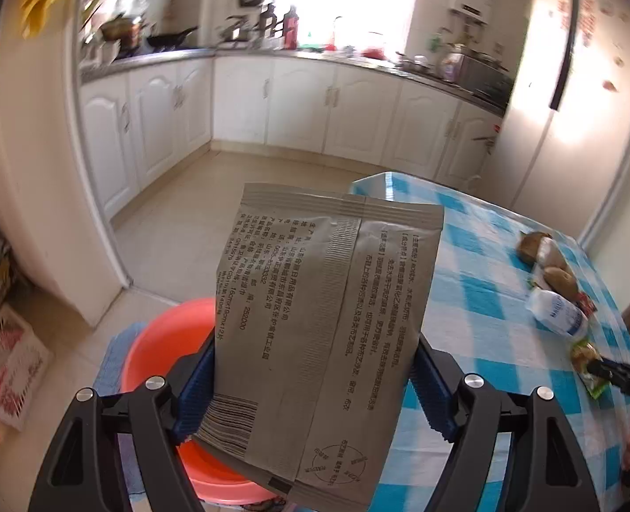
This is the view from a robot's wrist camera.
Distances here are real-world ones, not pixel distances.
line length the spot at x=322, y=75 to the spot at x=289, y=294 - 1.7 meters.
the spot at x=375, y=77 minus the spot at x=234, y=249 depth - 1.3 meters.
nearest to cam (the spot at x=306, y=184|the spot at x=289, y=294) - The spot at x=289, y=294.
camera range to the spot at x=501, y=291 - 0.3 meters.
Euclidean the spot at x=234, y=249–the spot at x=436, y=66 - 2.3 meters.
distance from camera to the spot at x=322, y=75 - 1.4 meters.
depth to the spot at x=436, y=66 - 1.6 meters.
est. distance the spot at x=375, y=77 to the spot at x=306, y=184 - 0.8 meters.
